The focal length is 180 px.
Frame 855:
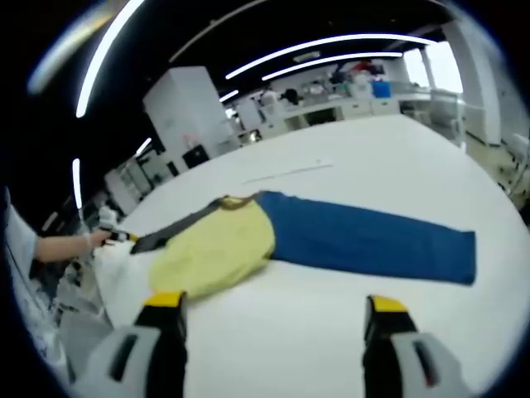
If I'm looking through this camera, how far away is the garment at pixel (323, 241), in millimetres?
245
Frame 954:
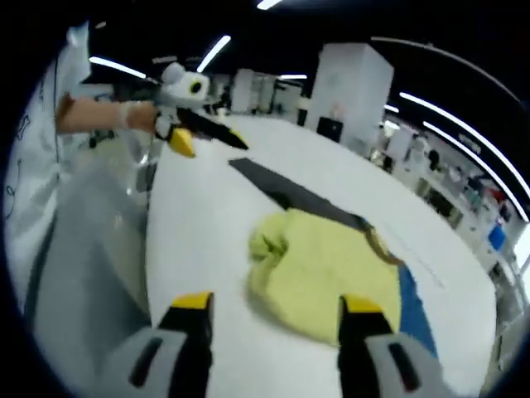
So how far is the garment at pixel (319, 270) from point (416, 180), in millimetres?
2264
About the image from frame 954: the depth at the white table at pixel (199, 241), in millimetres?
279
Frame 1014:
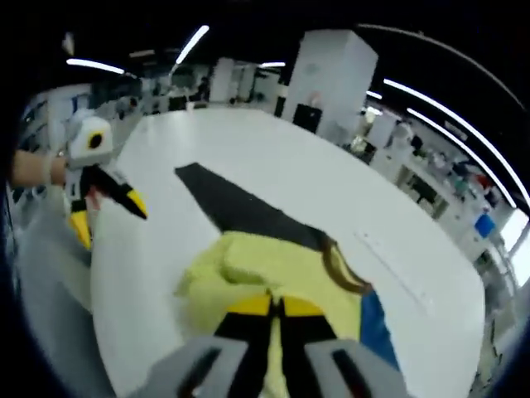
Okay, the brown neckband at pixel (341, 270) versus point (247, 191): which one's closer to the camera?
brown neckband at pixel (341, 270)
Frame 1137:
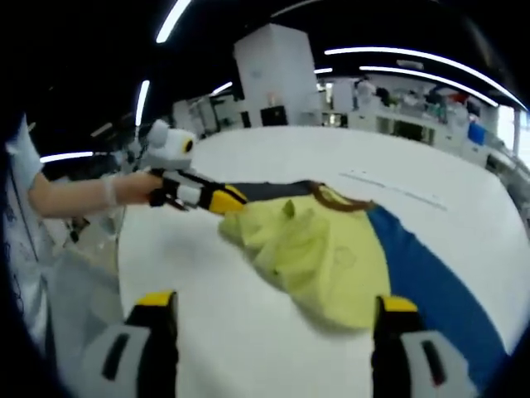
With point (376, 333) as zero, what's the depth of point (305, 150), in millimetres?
573
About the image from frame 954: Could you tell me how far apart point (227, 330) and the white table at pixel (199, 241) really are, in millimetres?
159
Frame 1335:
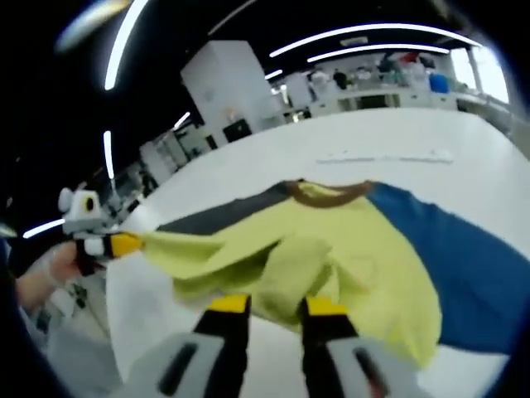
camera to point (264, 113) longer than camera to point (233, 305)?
yes
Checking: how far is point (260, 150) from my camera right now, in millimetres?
673
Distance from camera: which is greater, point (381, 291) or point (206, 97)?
point (206, 97)
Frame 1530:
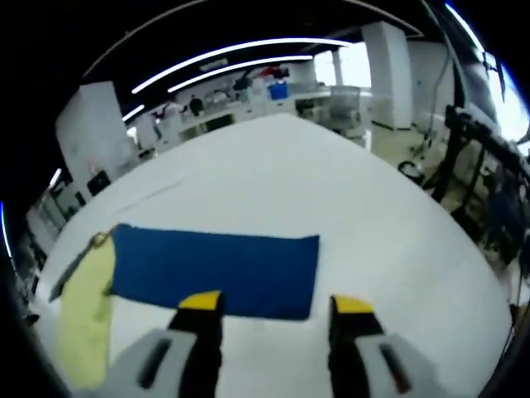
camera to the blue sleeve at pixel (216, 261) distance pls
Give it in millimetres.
185
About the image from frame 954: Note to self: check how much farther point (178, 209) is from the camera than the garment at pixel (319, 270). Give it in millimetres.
56
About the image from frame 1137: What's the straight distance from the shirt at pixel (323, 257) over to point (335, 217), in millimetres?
105
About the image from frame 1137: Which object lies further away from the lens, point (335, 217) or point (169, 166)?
point (335, 217)
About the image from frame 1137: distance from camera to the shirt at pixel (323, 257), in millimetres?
207
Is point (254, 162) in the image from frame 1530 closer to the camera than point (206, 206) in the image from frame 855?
yes
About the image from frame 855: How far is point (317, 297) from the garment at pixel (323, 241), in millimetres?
88
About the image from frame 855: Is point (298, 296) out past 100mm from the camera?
yes
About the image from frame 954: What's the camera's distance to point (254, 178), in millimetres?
487
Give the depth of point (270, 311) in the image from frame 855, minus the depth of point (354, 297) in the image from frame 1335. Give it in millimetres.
68
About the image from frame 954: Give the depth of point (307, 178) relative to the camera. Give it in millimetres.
557
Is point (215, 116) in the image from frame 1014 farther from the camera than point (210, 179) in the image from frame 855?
yes
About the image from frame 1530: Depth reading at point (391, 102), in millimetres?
2405
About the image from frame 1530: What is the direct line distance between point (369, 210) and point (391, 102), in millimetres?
3958
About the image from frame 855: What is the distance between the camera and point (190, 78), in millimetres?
2123
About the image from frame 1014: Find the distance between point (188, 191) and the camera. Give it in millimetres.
394
